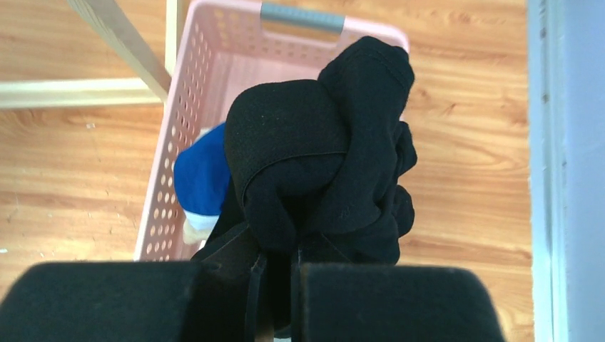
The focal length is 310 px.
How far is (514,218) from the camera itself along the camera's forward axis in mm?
365

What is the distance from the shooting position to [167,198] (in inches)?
10.99

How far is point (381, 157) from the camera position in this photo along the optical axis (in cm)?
11.2

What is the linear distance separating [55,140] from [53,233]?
100mm

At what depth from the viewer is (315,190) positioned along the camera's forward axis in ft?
0.350

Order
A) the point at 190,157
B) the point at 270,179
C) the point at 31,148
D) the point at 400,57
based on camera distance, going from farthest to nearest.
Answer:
1. the point at 31,148
2. the point at 190,157
3. the point at 400,57
4. the point at 270,179

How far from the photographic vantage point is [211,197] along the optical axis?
9.66 inches

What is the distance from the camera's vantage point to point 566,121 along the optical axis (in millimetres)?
436

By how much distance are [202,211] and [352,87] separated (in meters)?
0.183

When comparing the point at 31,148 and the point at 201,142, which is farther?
the point at 31,148

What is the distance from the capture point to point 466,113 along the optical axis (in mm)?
380

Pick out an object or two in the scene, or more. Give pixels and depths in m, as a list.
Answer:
- blue underwear (202, 174): 0.243 m
- pink perforated basket (213, 64): 0.353 m
- black underwear (321, 149): 0.101 m

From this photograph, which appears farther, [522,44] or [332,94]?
[522,44]

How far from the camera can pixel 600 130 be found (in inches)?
15.46

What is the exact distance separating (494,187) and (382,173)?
12.87 inches

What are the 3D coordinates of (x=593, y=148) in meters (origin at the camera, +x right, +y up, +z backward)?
(0.386, 0.027, -0.398)

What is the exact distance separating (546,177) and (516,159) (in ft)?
0.230

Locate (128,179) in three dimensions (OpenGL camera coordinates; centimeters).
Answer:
(-18.6, -1.2, -33.2)
